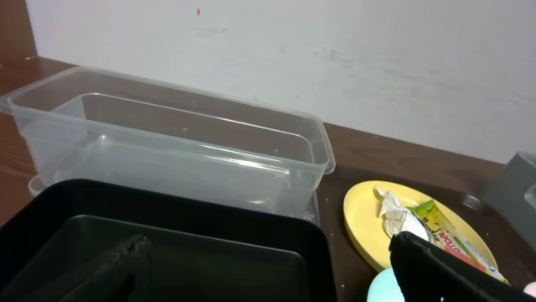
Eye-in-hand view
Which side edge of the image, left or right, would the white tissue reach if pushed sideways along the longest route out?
left
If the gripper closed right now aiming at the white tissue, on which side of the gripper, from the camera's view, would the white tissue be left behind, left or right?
right
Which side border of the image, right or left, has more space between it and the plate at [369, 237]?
left
